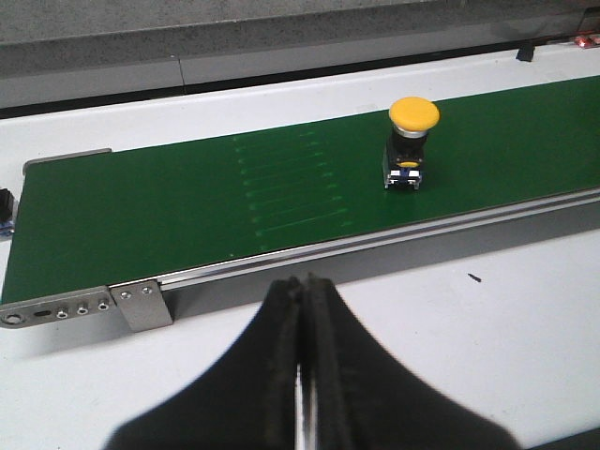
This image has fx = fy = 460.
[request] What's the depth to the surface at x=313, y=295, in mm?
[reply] 106 mm, roughly.
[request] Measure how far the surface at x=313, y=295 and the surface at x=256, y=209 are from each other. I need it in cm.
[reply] They're about 28.6 cm apart.
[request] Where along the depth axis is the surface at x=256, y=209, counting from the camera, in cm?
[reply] It's 38.9 cm away.
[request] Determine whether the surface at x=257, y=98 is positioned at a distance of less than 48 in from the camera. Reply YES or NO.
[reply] YES
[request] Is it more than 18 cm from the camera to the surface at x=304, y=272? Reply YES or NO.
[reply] YES
